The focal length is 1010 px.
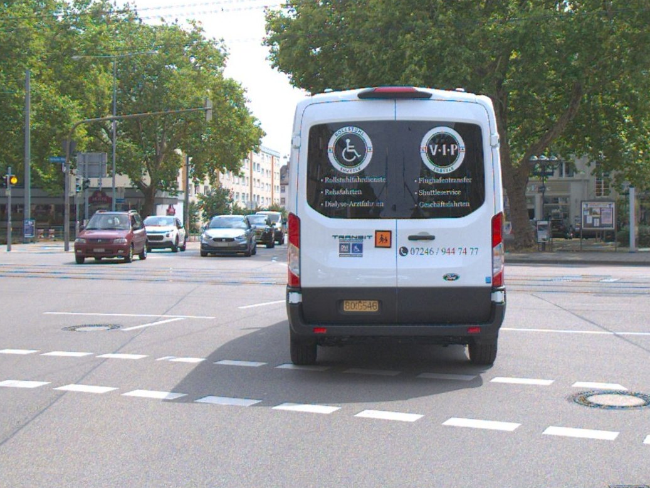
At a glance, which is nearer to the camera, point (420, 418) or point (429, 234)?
point (420, 418)

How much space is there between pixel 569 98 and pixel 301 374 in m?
45.5

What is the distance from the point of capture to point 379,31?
40.4 m

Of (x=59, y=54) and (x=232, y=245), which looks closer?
(x=232, y=245)

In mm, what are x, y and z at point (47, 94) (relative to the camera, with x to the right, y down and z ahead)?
(-16056, -8278, 59105)

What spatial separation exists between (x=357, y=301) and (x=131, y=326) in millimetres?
5696

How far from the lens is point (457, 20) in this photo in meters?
39.2

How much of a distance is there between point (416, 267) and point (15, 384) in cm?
368

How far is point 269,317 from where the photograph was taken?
14.3m

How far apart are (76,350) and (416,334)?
14.7ft

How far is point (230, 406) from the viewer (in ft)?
26.0

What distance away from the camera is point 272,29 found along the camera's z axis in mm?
41890

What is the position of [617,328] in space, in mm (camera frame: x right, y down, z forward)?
(3579, 993, 12333)

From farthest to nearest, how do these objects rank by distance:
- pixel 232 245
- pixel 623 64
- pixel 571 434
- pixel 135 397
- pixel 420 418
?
pixel 623 64 → pixel 232 245 → pixel 135 397 → pixel 420 418 → pixel 571 434

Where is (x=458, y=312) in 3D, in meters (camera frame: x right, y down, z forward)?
(1.13, 0.55, 8.57)

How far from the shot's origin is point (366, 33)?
1534 inches

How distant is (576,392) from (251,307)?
813cm

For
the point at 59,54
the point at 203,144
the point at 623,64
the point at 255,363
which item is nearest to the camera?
the point at 255,363

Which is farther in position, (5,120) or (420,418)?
(5,120)

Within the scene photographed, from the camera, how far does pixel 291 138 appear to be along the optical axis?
8.61 metres

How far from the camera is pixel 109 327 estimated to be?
539 inches

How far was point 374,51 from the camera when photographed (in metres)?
38.8

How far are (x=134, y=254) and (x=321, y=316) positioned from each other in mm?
22659
